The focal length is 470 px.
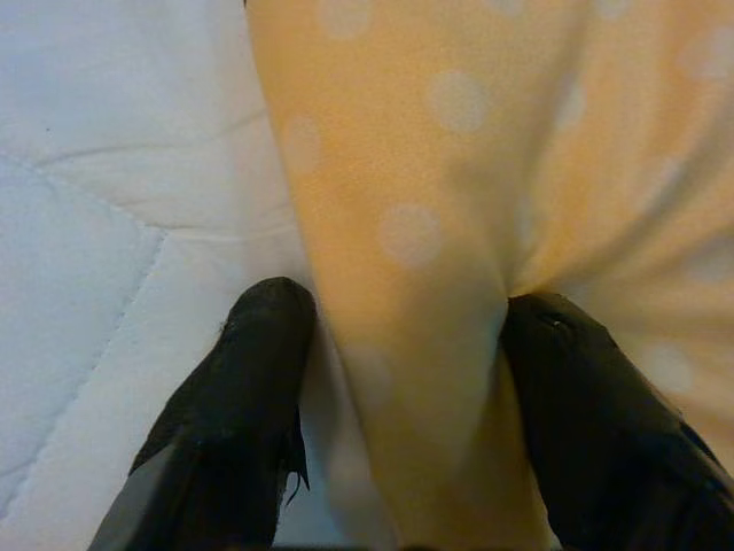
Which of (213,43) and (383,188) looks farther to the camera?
(213,43)

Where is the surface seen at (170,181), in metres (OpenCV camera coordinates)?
(-0.044, -0.021, 0.103)

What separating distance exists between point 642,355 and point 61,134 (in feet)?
0.453

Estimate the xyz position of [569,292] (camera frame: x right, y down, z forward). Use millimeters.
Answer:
(40, 3, 95)

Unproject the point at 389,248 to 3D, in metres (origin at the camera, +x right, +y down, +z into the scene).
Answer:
(0.003, -0.005, 0.079)

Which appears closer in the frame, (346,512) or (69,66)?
(346,512)

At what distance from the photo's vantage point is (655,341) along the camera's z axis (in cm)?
9.9

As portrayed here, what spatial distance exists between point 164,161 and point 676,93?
10.7cm

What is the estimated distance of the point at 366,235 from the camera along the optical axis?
0.080 metres

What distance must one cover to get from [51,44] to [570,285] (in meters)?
0.133

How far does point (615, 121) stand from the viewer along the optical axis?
0.093m

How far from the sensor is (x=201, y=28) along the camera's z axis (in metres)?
0.112

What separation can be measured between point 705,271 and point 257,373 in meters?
0.088

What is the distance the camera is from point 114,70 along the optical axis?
0.110m

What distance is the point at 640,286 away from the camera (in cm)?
9.7

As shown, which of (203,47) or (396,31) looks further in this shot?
(203,47)

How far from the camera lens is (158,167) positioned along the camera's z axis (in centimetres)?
10.4

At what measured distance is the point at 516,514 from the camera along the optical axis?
8.4 centimetres

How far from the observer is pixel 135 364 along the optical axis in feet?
0.309

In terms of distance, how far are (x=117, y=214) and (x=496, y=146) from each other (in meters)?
0.080

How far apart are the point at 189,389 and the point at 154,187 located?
2.17 inches
